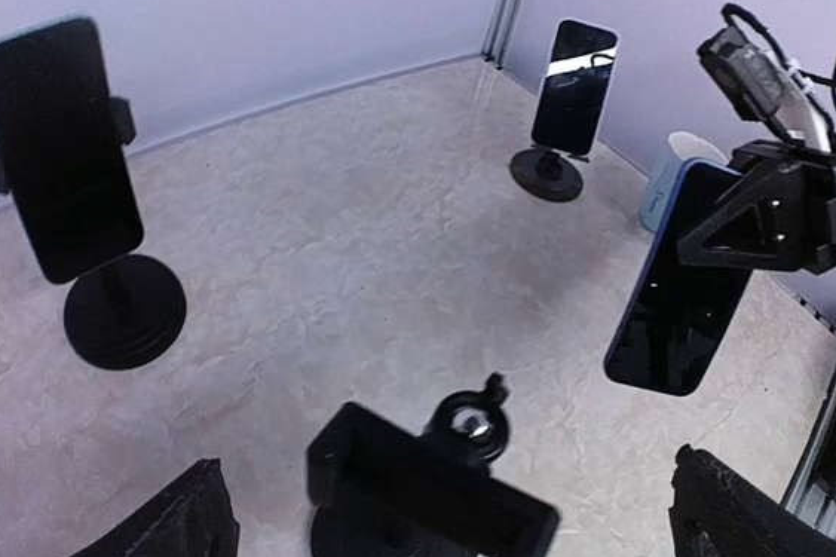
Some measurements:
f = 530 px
In the gripper's forward direction, the gap from the tips to the phone at (683, 305) measures 18.1 centimeters.
With respect to the gripper tips, the lateral displacement of the phone at (683, 305) is 14.3 centimeters to the right.
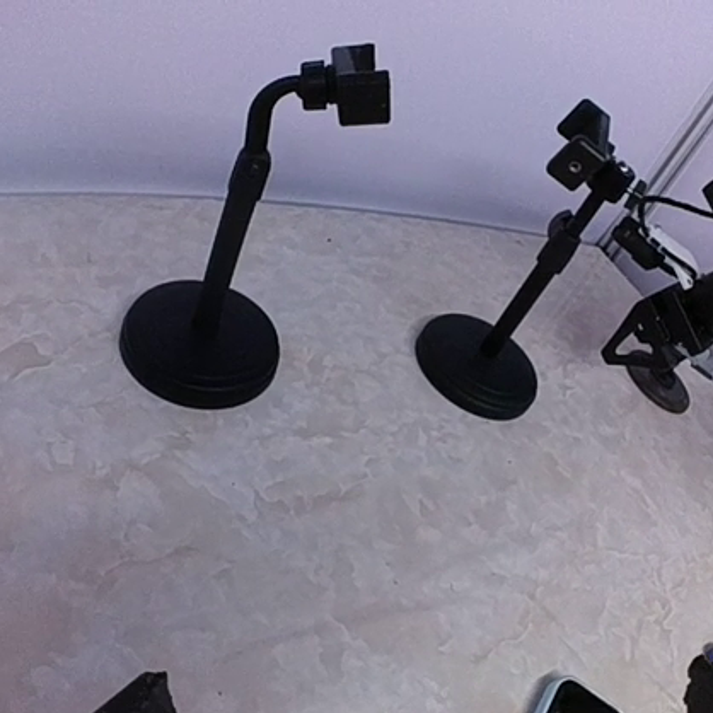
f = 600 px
In the gripper's forward direction, the gap from the tips to the stand at (197, 342) measures 29.7 centimeters.
With respect to the gripper tips, the lateral displacement of the stand at (197, 342) is 15.0 centimeters to the left.
